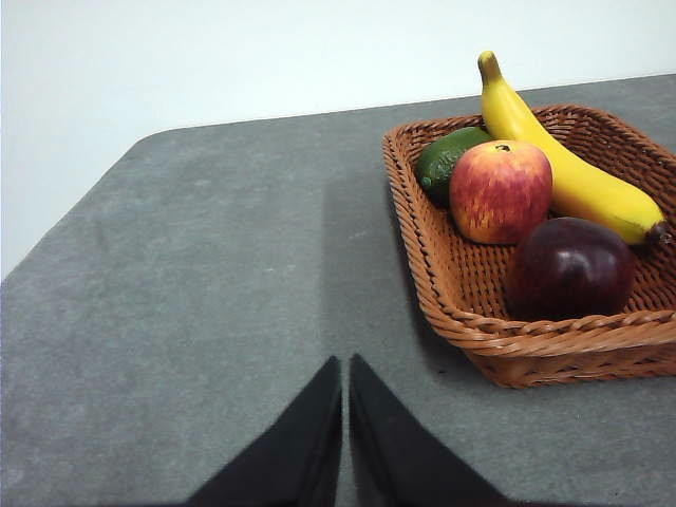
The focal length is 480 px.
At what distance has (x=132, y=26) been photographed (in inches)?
24.74

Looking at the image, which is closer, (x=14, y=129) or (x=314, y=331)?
(x=314, y=331)

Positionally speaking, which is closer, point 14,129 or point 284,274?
point 284,274

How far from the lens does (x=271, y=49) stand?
651 millimetres

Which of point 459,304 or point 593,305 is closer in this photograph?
point 593,305

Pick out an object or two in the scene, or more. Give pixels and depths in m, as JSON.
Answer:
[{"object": "plum", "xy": [570, 267], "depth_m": 0.242}]

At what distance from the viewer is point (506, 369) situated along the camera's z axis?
9.05 inches

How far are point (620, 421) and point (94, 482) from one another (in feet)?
0.836

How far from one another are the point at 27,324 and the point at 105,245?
0.339ft

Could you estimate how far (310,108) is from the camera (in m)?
0.697

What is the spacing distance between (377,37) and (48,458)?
1.973 feet

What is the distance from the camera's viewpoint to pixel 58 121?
0.686m

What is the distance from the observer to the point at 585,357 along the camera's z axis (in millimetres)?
222

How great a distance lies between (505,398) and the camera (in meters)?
0.249

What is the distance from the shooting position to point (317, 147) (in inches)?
23.28

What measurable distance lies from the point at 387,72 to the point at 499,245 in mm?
417

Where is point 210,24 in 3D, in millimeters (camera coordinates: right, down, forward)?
(-177, -301, 632)

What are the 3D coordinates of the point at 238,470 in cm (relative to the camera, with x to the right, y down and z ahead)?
(-1.7, 3.3, 7.4)
